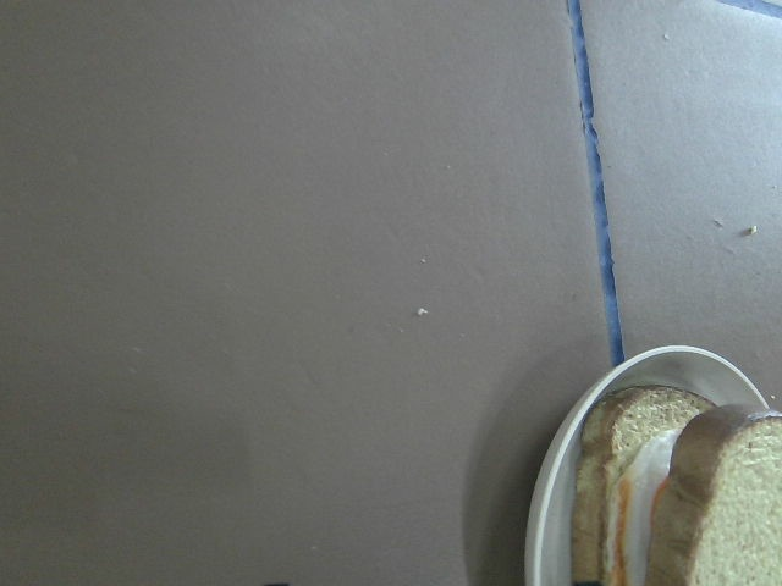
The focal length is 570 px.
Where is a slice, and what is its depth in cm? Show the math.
Pixel: (631, 415)
Endpoints: (572, 543), (664, 387)
Apparent size = √((664 − 572)² + (543 − 387)²) = 181 px
Physical size ≈ 9.2 cm
Depth = focal length × physical size / apparent size = 570 × 9.2 / 181 = 29.0 cm
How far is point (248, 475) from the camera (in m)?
0.22
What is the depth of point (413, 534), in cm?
25.4
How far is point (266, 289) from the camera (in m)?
0.23
